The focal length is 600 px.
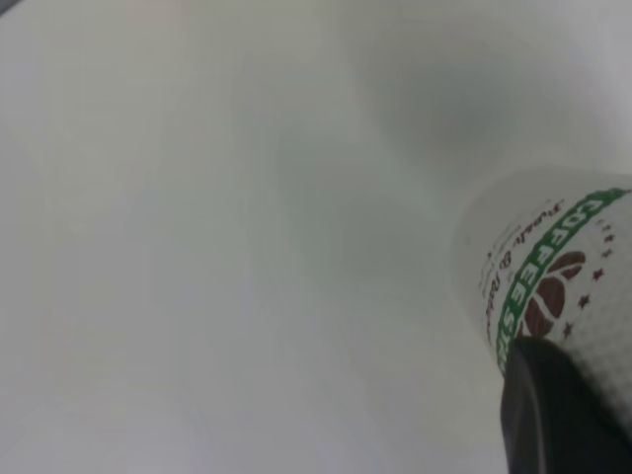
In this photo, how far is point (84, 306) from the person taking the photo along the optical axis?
37.5cm

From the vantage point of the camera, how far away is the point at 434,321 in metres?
0.32

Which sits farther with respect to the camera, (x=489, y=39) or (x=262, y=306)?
(x=262, y=306)

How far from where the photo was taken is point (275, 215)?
1.091 feet

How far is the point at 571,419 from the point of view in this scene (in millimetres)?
93

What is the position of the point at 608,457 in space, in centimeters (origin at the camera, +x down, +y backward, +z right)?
(2.9, -8.2, 3.9)

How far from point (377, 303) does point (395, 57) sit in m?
0.13

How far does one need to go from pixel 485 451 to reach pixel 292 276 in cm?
13.9

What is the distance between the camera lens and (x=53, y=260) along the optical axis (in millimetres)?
375

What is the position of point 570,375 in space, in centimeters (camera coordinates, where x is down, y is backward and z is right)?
(2.3, -10.6, 4.3)

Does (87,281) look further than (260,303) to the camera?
Yes

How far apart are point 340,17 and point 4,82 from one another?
8.19 inches

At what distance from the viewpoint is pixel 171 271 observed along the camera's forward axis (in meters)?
0.35

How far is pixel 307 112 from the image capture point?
0.32m

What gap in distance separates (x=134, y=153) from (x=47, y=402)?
0.18 metres

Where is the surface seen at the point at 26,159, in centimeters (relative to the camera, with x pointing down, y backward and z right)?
(-5.1, -36.9, -17.9)

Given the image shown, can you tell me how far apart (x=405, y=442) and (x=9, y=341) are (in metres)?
0.26

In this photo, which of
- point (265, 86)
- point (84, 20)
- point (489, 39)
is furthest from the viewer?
point (84, 20)

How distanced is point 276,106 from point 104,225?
12.9 centimetres

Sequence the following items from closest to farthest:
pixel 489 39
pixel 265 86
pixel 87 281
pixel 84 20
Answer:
pixel 489 39 → pixel 265 86 → pixel 84 20 → pixel 87 281

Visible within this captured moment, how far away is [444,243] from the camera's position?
31.1 centimetres

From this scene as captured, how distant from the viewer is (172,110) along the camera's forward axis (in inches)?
13.38

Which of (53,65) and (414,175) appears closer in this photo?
(414,175)
